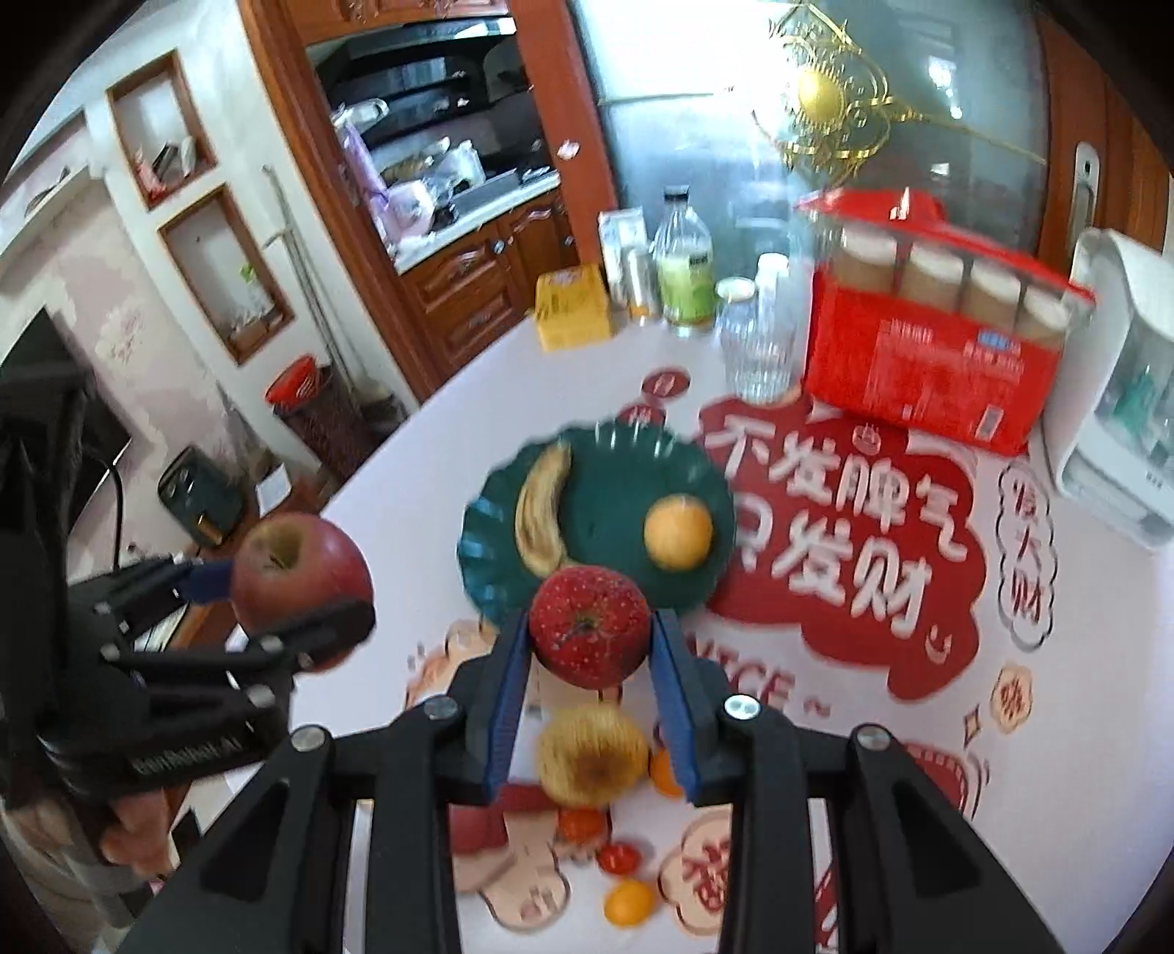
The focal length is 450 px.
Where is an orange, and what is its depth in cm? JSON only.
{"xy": [679, 533], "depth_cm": 33.0}
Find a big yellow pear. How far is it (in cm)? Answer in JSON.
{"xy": [593, 753], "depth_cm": 23.6}
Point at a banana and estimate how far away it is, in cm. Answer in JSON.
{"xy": [544, 511], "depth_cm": 38.2}
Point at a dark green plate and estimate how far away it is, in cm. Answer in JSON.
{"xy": [610, 485], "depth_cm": 42.3}
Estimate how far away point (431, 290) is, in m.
1.27
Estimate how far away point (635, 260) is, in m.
0.54
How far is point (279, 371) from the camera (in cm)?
125.0
